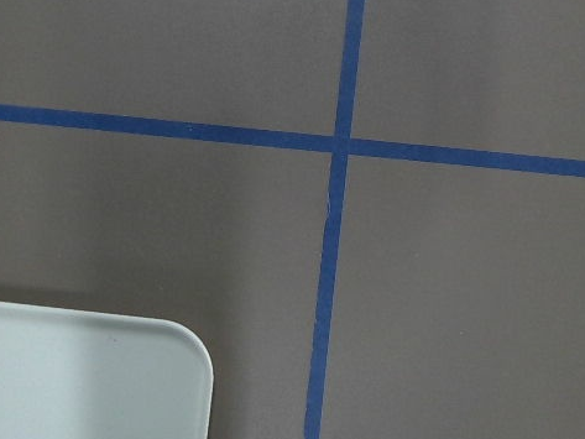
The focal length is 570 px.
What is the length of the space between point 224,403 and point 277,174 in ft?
0.481

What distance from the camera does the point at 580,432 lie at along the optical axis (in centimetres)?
35.1

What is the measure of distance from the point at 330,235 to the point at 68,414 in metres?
0.197

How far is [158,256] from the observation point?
35.4cm

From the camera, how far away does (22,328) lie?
0.352 m

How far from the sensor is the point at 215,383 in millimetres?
354

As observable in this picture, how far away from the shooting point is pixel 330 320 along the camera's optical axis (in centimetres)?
35.3

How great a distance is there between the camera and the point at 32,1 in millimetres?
355

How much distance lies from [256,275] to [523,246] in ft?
0.547

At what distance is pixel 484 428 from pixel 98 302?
25.4 cm

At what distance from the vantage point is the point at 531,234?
35.1cm

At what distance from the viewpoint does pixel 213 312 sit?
13.94 inches

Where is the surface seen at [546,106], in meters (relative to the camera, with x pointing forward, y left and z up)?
(0.351, -0.156, 0.069)

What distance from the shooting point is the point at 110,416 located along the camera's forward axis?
1.152 ft

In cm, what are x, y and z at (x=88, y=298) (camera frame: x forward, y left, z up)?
(35.5, 12.7, -4.9)

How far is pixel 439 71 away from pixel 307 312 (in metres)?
0.169

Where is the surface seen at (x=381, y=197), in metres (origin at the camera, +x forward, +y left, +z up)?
(0.352, -0.055, 0.014)

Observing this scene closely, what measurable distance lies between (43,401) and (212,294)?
12.3 centimetres
